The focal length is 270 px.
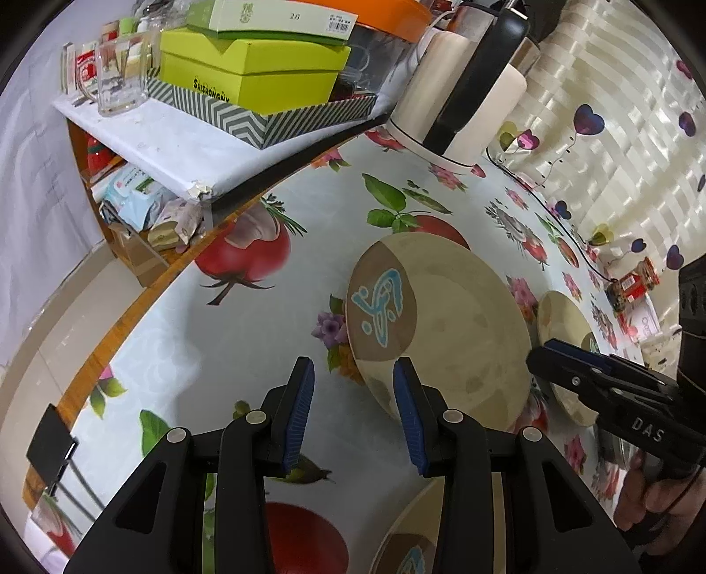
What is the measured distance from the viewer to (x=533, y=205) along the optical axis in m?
0.41

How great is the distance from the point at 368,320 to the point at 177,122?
298mm

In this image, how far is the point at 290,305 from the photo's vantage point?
0.15 m

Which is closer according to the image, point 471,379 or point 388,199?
point 471,379

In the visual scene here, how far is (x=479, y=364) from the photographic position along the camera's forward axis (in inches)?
6.41

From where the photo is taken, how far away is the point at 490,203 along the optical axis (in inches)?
12.37

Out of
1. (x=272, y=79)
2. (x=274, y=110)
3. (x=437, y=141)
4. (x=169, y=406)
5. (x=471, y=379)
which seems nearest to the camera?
(x=169, y=406)

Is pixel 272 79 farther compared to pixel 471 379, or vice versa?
pixel 272 79

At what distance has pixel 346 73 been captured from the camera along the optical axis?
0.913 ft

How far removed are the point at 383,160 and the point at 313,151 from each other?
8.1 cm

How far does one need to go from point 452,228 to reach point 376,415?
0.620ft

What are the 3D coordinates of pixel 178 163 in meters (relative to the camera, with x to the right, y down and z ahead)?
(-0.150, -0.116, 0.181)

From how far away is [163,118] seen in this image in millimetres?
208

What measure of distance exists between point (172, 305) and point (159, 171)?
140mm

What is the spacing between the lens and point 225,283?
5.64 inches

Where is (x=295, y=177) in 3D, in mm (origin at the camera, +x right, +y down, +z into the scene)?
(-45, -97, 202)

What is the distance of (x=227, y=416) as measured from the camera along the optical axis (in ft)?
0.36

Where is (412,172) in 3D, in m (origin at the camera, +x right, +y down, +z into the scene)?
(0.069, -0.139, 0.276)

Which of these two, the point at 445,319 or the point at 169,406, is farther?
the point at 445,319

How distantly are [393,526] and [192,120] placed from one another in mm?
384

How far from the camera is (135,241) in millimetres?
564

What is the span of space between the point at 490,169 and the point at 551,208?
0.19 m

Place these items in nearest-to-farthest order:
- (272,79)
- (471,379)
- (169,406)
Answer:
(169,406), (471,379), (272,79)
